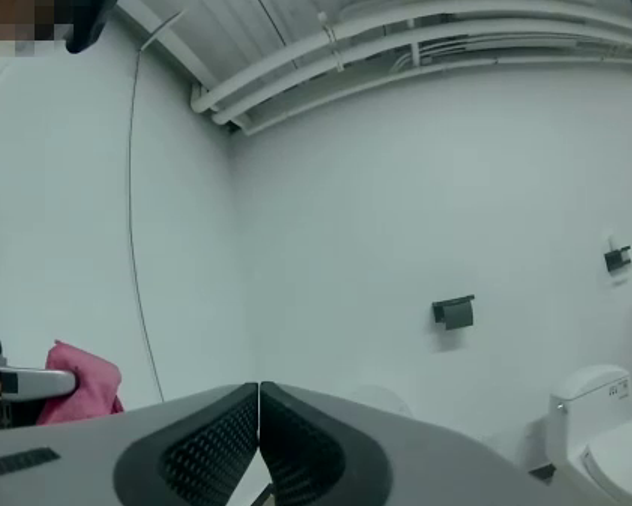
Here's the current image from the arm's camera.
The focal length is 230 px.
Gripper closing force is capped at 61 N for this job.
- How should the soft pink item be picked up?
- Pinch a loose fold gently
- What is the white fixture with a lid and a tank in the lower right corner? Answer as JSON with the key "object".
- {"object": "toilet"}
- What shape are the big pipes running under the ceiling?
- Long, round tubes
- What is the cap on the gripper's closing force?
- 61 N
- Work out how far the cloth @ (84, 380) is from point (394, 286). Round it.
- about 119 cm
